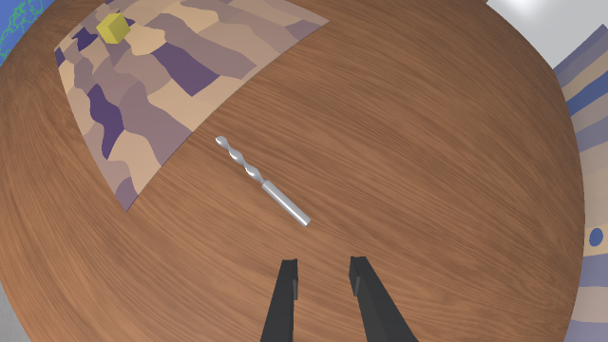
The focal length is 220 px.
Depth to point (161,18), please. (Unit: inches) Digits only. 6.6
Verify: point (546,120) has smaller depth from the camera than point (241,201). no
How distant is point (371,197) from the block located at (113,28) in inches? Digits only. 11.5
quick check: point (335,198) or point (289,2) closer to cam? point (335,198)
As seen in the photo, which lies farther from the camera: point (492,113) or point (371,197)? point (492,113)
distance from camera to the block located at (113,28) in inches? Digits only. 5.4
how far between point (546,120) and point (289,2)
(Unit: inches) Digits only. 16.5
